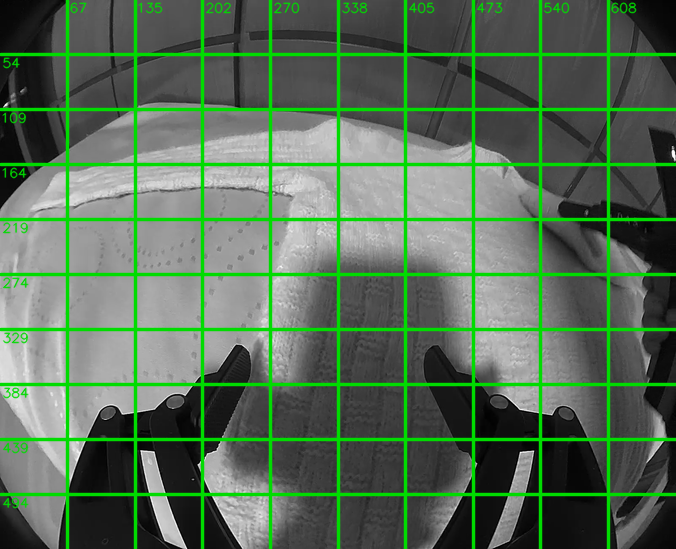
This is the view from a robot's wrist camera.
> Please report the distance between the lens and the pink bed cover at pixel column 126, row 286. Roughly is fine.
The pink bed cover at pixel column 126, row 286 sits about 14 centimetres away.
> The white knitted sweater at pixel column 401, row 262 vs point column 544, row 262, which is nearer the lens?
The white knitted sweater at pixel column 401, row 262, by the look of it.
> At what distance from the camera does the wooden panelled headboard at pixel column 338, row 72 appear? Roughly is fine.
Somewhere near 37 centimetres.
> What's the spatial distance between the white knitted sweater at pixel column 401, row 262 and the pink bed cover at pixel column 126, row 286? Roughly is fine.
roughly 20 centimetres
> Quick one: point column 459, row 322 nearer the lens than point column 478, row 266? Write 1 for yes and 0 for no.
1
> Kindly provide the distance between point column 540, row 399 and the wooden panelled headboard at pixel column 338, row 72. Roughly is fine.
I'd say 54 centimetres.
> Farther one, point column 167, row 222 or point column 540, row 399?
Point column 167, row 222 is the farther one.
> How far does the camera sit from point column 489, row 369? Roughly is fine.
I'd say 13 centimetres.
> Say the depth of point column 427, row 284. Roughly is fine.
The camera is 16 centimetres from point column 427, row 284.
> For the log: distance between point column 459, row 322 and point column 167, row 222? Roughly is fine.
Estimated: 23 centimetres.
